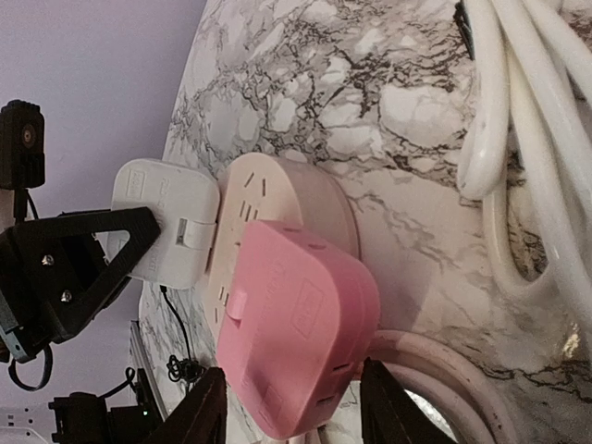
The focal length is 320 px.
Which of the pink plug or the socket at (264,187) leaves more empty space between itself and the top of the image?
the pink plug
If a second camera were placed far out along the first camera's view direction, facing back at it, which object would it see as closer, the pink plug or the socket?
the socket
Which of the pink plug or the socket sits with a smaller gap to the image's lower border?
the pink plug
Flicking between left and right images of a stereo camera here, which would appear to jump less: the socket or the pink plug?
the socket
